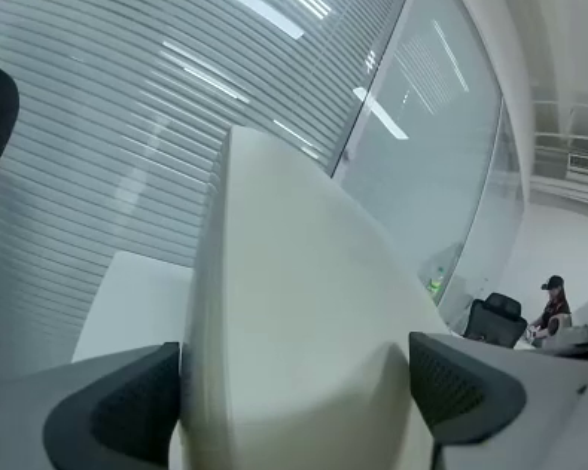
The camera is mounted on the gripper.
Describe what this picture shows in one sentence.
A large pale box-like object sits between two dark gripper fingers in an office with glass partitions and horizontal blinds, with a black chair and a person in a black cap in the background on the right.
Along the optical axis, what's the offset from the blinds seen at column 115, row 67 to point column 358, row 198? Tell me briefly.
It's 331 mm farther away.
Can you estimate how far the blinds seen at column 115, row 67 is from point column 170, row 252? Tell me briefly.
They're about 366 mm apart.
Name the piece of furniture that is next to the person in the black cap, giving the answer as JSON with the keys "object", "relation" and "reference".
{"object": "black office chair", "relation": "next to", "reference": "person in the black cap"}
